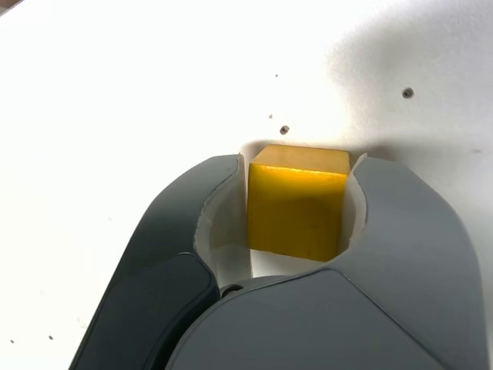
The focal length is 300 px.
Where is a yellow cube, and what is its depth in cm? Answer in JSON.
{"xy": [296, 201], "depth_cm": 11.8}
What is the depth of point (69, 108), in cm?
18.6
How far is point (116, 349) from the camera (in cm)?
5.7
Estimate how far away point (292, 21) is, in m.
0.135
